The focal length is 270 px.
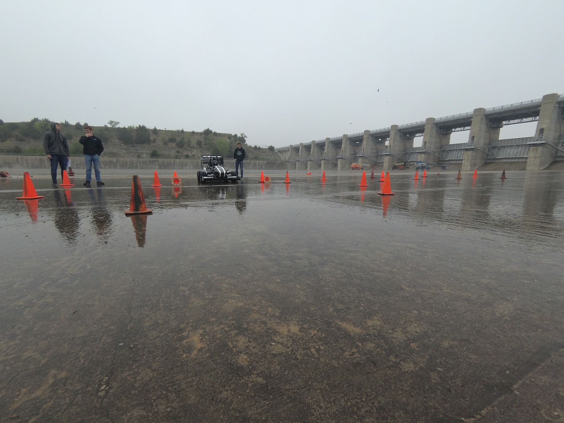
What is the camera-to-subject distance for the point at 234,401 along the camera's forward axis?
1.20 meters

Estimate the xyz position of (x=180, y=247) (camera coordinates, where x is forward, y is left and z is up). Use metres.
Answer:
(3.21, 1.23, -0.44)

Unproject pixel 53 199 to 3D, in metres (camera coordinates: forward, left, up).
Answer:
(6.84, 5.88, 0.32)

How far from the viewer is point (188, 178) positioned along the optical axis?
18.0 metres

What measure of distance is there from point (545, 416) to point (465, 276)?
1.49 meters

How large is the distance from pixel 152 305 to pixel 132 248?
1.49 meters

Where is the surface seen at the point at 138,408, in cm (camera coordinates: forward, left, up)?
(116, 62, -86)

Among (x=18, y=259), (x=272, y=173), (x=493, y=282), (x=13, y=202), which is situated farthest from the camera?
(x=272, y=173)

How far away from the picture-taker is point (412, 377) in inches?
52.6

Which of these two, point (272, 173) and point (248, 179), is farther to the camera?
point (272, 173)

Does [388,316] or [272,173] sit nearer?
[388,316]

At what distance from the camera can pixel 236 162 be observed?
1376cm

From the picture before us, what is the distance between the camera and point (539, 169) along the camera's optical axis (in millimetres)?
37375

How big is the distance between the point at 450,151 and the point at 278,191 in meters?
54.3

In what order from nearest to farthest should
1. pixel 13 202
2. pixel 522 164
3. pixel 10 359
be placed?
pixel 10 359, pixel 13 202, pixel 522 164

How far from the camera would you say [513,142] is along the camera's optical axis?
142 ft

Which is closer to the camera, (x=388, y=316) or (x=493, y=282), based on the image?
(x=388, y=316)

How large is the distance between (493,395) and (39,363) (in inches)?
88.6

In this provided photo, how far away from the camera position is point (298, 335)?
1.65 metres

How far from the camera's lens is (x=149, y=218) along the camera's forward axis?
191 inches

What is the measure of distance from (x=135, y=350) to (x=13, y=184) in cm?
1468

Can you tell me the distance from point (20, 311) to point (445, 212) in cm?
650

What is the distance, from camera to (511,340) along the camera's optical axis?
63.1 inches
